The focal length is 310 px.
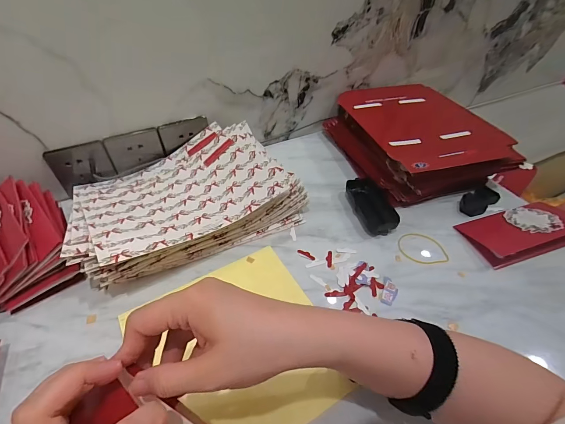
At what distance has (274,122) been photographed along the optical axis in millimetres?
622

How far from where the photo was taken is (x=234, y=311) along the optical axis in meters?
0.212

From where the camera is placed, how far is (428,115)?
0.577m

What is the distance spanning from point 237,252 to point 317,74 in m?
0.375

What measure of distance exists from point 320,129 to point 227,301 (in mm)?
544

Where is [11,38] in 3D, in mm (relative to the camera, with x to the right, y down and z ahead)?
(-334, -213, 381)

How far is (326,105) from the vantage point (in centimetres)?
64.6

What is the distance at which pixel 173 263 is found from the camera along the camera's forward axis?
42.3 centimetres

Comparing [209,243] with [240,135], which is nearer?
[209,243]

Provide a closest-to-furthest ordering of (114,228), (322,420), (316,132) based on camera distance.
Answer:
(322,420), (114,228), (316,132)

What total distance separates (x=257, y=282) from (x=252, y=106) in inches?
13.10

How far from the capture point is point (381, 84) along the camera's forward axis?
0.684 m

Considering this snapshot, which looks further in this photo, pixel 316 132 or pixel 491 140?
pixel 316 132

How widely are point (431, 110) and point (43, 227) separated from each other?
671 mm

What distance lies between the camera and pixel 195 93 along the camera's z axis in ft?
1.698

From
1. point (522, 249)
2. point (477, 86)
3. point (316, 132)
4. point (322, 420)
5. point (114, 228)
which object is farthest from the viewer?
point (477, 86)

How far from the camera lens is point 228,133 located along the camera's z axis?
1.705 feet

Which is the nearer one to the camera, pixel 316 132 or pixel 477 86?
pixel 316 132

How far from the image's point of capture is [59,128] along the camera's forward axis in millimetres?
463

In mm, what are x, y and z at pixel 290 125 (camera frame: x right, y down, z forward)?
(17, -179, 643)

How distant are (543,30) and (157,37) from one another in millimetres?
922

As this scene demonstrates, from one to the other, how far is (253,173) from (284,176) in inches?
1.99

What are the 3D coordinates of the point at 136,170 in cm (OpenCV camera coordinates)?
(-25.4, -7.2, 54.1)
